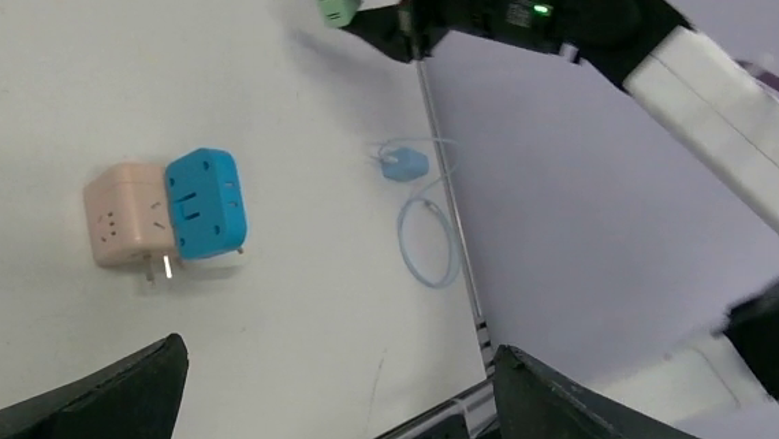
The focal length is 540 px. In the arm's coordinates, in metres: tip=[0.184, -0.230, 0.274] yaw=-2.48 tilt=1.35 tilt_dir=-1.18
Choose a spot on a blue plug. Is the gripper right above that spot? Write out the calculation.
Blue plug: pixel (208, 218)
Spot straight below the gripper: (5, 413)
Gap right in the image ~ 0.057 m
Gap up in the image ~ 0.117 m
Image right, in the arm's axes = (cos(yaw), sin(yaw)) = (cos(-2.48), sin(-2.48)) = (-0.789, -0.614)
Image up, in the arm's axes = (-sin(yaw), cos(yaw)) = (0.614, -0.789)
Move = gap right * image right + gap up * image up = 0.057 * (-0.789, -0.614) + 0.117 * (0.614, -0.789) = (0.027, -0.127) m
Target = tip + move = (0.184, -0.230) + (0.027, -0.127) = (0.211, -0.357) m
Length of the move = sqrt(0.027**2 + (-0.127)**2) = 0.130 m
Lined up (within 0.02 m)? 0.130 >= 0.02, so no
